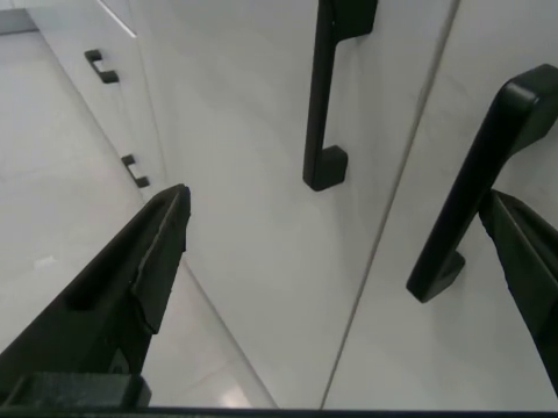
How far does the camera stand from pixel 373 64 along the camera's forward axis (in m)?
0.16

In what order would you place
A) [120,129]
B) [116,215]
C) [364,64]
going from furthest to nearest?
[116,215] > [120,129] > [364,64]

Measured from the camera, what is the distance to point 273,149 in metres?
0.26

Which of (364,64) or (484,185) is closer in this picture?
(484,185)

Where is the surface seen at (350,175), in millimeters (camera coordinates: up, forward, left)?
(18, 201, -38)

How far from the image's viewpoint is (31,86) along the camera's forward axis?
139.0 centimetres

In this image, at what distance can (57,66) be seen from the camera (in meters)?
1.50

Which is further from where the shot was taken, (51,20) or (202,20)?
(51,20)

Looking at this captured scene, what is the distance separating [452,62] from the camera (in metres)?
0.13

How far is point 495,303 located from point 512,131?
8.6cm

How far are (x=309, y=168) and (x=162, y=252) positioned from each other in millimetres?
108

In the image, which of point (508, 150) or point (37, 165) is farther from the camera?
point (37, 165)

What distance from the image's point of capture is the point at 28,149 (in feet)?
3.76

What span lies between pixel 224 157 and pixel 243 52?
0.12 meters

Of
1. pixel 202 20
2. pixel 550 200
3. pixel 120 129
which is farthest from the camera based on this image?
pixel 120 129

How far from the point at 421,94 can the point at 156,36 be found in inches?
11.57

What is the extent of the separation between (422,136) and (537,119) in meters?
0.05

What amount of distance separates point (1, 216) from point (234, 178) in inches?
34.83

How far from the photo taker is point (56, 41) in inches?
42.74

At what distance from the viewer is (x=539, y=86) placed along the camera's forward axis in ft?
0.32

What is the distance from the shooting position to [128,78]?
0.51 metres

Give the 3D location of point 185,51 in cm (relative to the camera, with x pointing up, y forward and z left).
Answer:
(12.8, 31.2, 7.5)

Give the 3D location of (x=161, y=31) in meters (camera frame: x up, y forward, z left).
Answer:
(0.157, 0.344, 0.104)
